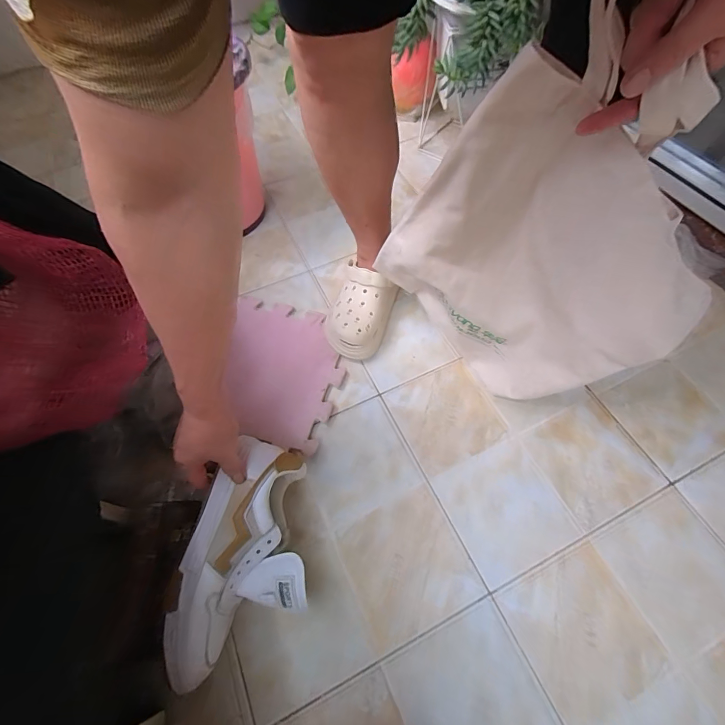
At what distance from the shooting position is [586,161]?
0.375m

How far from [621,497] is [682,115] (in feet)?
1.421

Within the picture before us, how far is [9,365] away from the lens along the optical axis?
1.055 feet

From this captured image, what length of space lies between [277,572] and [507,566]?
0.905 feet

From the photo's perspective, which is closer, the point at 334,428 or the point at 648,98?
the point at 648,98

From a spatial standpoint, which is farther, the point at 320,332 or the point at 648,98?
the point at 320,332

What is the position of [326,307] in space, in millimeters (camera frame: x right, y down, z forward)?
(-65, -100, 688)

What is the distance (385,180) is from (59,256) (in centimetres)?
37.1

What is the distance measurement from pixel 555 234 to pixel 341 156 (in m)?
0.251

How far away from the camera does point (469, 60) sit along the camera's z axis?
0.654 meters

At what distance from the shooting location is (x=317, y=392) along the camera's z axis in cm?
59.3

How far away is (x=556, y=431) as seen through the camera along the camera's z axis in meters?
0.545

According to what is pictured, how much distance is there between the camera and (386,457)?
53.8cm

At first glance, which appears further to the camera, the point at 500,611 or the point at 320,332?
the point at 320,332

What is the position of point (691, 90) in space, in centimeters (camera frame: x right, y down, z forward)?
(22.6, -18.7, 26.0)

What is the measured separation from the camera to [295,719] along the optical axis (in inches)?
16.30

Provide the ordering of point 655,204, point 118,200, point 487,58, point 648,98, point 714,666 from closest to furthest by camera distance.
point 118,200 < point 648,98 < point 655,204 < point 714,666 < point 487,58

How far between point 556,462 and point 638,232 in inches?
12.08

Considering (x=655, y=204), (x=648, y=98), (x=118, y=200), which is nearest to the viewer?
(x=118, y=200)

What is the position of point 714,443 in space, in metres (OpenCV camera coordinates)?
(0.483, 0.111, 0.523)

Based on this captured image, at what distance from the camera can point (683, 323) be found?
1.151 ft

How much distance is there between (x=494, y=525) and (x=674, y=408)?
0.314m

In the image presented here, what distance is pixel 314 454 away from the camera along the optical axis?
54.5 cm
